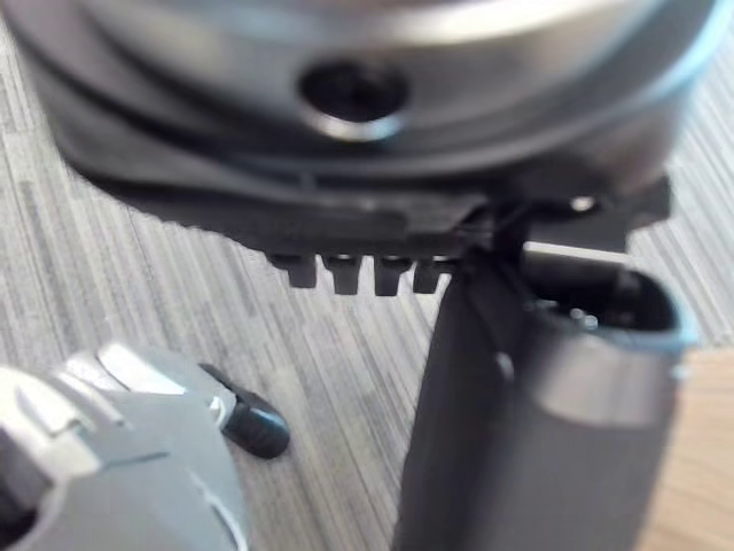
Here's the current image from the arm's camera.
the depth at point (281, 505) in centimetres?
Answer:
55.8 cm
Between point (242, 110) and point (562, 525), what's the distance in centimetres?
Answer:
6.7 cm
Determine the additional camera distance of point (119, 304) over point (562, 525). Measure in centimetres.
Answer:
48.8 cm
